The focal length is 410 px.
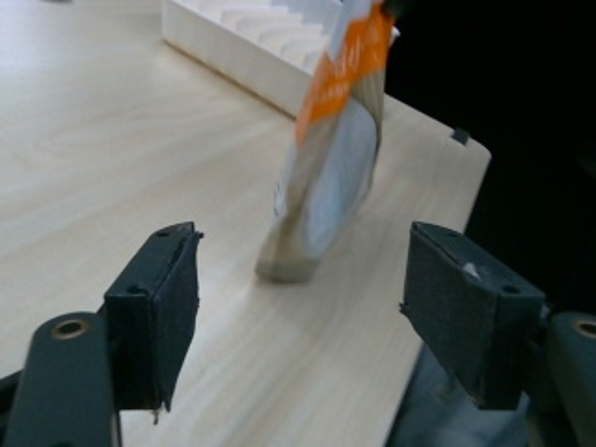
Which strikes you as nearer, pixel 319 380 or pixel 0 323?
pixel 0 323

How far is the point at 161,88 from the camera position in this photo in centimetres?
36.4

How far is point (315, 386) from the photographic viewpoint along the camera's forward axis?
0.629 ft

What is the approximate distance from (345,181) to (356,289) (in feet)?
0.241

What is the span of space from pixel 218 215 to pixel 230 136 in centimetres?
10.5

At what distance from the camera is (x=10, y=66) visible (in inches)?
12.14

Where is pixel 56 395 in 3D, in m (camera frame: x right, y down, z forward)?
(-0.032, 0.023, 0.051)

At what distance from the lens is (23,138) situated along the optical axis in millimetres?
250

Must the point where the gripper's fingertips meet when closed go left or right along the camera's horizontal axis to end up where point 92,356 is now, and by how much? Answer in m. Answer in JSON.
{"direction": "left", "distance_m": 0.033}

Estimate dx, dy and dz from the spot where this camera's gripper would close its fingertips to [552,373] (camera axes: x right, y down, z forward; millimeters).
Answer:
(38, 16, -48)

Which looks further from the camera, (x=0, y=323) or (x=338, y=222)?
(x=338, y=222)

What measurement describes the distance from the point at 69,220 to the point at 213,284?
0.087 meters

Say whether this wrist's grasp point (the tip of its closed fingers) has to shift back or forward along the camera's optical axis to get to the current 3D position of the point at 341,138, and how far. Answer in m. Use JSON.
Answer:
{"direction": "forward", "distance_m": 0.091}

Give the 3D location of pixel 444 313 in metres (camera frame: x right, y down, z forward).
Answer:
(0.031, 0.019, 0.087)

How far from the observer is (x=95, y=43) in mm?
391

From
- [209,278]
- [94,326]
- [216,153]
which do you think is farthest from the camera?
[216,153]

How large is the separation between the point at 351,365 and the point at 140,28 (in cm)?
44.8

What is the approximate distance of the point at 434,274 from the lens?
91 millimetres

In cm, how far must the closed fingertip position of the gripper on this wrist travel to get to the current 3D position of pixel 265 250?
11.4

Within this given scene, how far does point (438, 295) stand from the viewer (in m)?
0.089

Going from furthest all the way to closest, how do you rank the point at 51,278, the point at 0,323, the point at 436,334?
the point at 51,278, the point at 0,323, the point at 436,334

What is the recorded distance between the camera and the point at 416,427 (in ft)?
0.723

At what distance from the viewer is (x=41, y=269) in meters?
0.185

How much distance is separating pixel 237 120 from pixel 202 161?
0.280ft

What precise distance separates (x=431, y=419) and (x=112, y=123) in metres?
0.288

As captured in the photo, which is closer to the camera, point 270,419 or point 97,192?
point 270,419

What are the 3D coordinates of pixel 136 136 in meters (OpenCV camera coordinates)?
(-0.120, -0.065, 0.294)
